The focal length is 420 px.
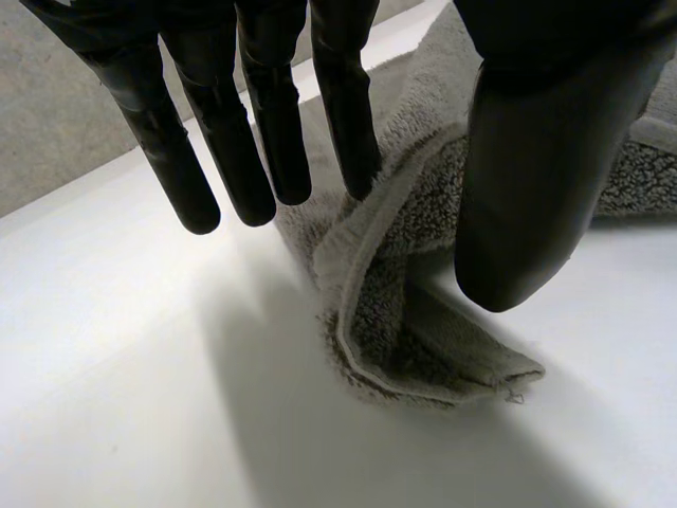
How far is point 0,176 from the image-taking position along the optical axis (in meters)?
0.590

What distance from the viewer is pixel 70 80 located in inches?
22.91

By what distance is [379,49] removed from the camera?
580 mm

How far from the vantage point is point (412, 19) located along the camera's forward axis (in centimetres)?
67.4

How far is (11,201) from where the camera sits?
60.6 cm

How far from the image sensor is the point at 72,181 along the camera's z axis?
612mm

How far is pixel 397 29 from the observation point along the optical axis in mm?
652

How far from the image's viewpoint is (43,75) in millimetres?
567

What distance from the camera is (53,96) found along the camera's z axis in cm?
58.1
